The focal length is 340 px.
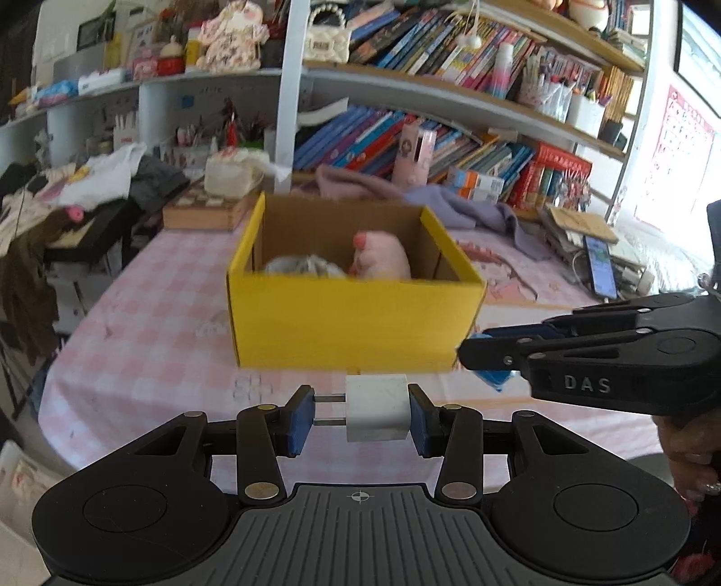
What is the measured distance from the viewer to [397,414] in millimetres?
129

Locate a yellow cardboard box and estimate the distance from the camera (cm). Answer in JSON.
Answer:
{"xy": [352, 316], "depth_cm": 31.0}

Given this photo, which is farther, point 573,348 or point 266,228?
point 266,228

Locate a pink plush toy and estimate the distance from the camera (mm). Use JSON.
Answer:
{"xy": [382, 257], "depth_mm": 442}

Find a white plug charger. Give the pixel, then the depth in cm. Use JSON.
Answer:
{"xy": [378, 414], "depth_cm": 12.9}

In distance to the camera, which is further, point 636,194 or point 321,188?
point 636,194

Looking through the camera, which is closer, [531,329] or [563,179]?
[531,329]

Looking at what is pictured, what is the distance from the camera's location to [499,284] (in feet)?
1.87

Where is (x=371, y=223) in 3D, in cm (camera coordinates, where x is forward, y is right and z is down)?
(48.0, 1.3, -12.8)

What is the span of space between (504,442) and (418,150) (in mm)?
738

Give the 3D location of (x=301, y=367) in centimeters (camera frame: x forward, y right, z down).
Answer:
(34.6, -6.4, 5.9)

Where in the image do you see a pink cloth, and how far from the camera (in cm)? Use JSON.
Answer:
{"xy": [347, 183], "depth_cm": 69.5}

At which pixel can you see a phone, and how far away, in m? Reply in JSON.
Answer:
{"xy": [601, 266], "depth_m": 0.619}

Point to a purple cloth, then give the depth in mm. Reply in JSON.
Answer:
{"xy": [473, 208], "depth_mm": 744}

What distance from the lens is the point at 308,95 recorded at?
844mm

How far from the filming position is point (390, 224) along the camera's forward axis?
484 mm

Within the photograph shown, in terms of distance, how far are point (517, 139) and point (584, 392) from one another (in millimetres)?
979

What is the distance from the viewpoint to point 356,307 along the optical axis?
0.30 metres

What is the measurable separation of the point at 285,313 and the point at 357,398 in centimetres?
18.0

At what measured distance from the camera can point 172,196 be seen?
67.4 centimetres

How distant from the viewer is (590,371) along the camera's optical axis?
0.343 feet

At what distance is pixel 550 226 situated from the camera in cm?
74.6

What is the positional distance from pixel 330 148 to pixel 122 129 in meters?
0.64
